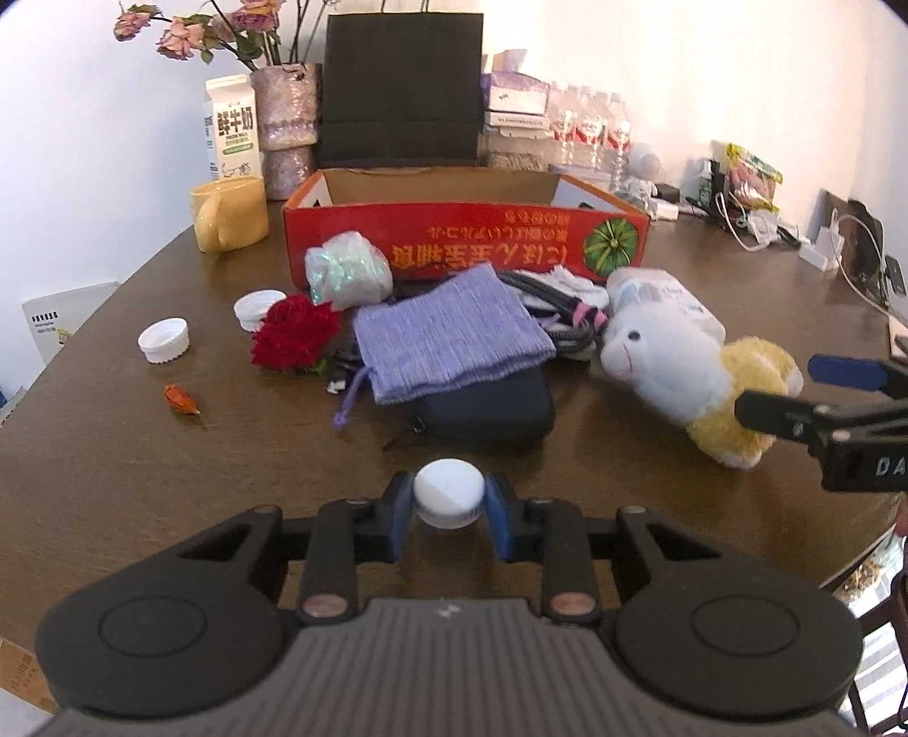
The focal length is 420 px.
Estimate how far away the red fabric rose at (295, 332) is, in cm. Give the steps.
True span ≈ 4.7 cm
Endpoints: (273, 368), (314, 305)
Span in pixels = sqrt((314 - 273)^2 + (368 - 305)^2) = 75 px
Distance = focal length * true span / span in pixels = 420 * 4.7 / 75 = 26.3 cm
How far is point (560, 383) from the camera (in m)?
0.258
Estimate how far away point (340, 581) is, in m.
0.066
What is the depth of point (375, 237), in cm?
33.2
